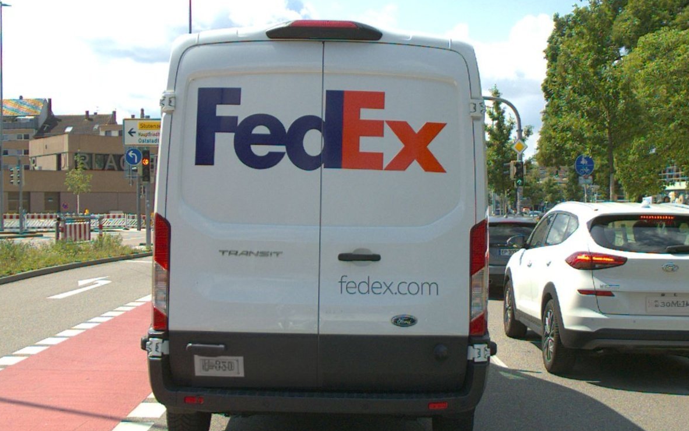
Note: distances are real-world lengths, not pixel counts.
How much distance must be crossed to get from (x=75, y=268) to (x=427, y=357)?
60.9ft

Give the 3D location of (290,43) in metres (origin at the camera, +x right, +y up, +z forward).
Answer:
(-0.31, 0.93, 5.36)

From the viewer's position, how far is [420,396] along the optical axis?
5172mm

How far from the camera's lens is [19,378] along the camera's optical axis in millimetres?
8501

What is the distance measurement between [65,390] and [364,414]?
147 inches

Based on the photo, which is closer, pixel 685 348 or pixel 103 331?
pixel 685 348

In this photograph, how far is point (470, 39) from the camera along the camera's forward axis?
5.41m

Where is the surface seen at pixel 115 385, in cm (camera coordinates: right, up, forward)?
(-201, -142, 823)

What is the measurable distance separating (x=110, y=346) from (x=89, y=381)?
2.08m

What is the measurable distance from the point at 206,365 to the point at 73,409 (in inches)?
96.7

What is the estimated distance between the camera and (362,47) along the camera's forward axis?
17.5 feet

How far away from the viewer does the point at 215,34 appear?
531 centimetres

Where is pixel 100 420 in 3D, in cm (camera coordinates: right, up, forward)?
(-180, -144, 697)

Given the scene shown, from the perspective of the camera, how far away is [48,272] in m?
20.7

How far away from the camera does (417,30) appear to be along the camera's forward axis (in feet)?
17.7

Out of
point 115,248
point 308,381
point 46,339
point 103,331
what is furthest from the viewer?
point 115,248

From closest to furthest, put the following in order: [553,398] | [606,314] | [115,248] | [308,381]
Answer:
[308,381] → [553,398] → [606,314] → [115,248]

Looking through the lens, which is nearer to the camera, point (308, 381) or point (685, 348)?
point (308, 381)

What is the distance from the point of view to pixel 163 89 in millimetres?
5188

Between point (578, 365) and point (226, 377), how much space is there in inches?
196

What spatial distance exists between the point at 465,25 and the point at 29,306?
426 inches

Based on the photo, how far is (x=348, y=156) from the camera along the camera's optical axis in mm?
5274

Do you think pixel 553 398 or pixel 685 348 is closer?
pixel 553 398
